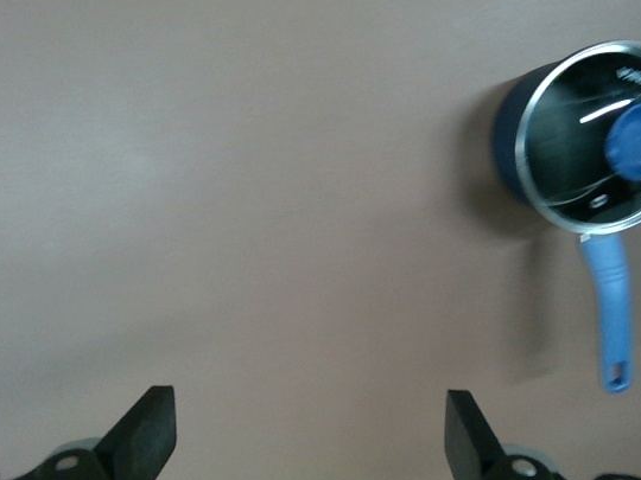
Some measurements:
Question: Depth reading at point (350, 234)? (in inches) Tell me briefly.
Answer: Seen from the camera, point (350, 234) lies at a depth of 20.1 inches.

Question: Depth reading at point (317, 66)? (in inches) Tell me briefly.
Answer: Seen from the camera, point (317, 66) lies at a depth of 18.5 inches.

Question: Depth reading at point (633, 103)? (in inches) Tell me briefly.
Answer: Seen from the camera, point (633, 103) lies at a depth of 16.3 inches.

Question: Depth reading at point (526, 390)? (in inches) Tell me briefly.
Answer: Seen from the camera, point (526, 390) lies at a depth of 22.1 inches.

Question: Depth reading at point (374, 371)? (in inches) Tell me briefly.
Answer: Seen from the camera, point (374, 371) lies at a depth of 21.7 inches.

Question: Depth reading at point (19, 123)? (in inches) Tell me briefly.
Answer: Seen from the camera, point (19, 123) lies at a depth of 18.8 inches.

